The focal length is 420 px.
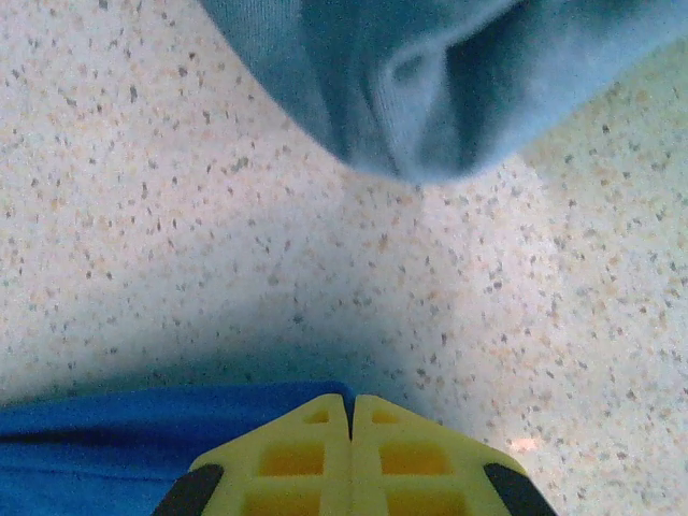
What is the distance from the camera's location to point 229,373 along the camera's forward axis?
0.546 feet

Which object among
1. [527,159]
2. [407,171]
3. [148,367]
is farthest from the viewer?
[148,367]

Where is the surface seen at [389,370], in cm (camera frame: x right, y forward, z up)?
(1.7, 16.1, -4.1)

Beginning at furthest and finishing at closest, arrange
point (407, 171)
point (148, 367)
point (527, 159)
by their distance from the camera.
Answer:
point (148, 367) > point (527, 159) > point (407, 171)

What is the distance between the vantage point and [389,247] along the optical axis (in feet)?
0.501

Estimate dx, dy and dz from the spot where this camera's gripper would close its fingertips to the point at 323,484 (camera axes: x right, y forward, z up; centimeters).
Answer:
(-0.5, -3.5, 0.4)

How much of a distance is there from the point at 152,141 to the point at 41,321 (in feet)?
0.289

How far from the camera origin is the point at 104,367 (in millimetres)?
170

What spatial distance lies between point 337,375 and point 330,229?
5.7cm

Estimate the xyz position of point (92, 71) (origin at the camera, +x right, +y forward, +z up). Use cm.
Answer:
(-9.2, 15.1, 6.9)

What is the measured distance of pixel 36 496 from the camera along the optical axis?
175 millimetres

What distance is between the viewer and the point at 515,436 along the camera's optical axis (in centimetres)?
16.1

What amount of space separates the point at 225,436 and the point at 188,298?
2.12 inches

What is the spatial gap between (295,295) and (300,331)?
14 millimetres

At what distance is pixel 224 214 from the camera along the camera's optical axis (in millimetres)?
156

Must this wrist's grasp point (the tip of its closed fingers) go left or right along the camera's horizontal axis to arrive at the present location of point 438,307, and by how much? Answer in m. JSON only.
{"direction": "right", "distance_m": 0.033}

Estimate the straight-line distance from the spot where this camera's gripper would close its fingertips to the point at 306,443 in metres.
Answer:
0.025

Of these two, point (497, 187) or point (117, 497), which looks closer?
point (497, 187)

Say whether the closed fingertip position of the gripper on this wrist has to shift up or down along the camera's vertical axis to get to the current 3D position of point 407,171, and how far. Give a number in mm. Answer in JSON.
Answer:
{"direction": "up", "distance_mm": 52}

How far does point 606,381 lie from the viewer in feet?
0.506

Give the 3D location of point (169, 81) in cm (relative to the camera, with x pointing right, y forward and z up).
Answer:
(-6.3, 15.0, 6.5)

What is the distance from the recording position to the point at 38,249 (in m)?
0.164

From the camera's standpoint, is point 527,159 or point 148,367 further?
point 148,367

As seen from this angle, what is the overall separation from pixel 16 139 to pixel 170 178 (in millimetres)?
62

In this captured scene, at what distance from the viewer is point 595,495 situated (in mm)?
162

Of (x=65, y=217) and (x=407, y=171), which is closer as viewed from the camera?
(x=407, y=171)

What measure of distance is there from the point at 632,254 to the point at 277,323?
13.0 centimetres
